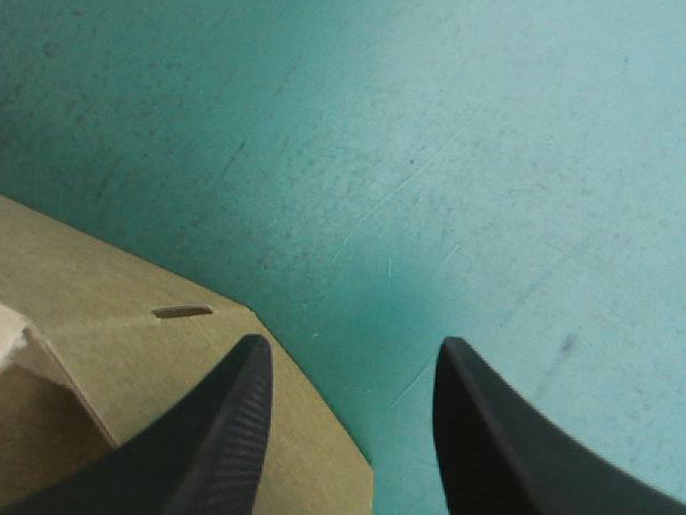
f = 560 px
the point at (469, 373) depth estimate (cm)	10.1
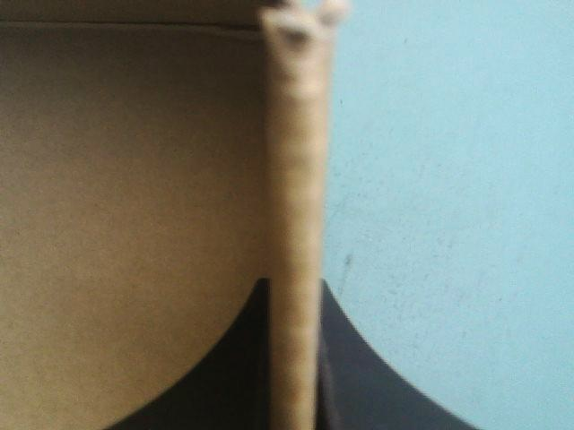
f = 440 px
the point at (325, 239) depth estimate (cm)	38.5
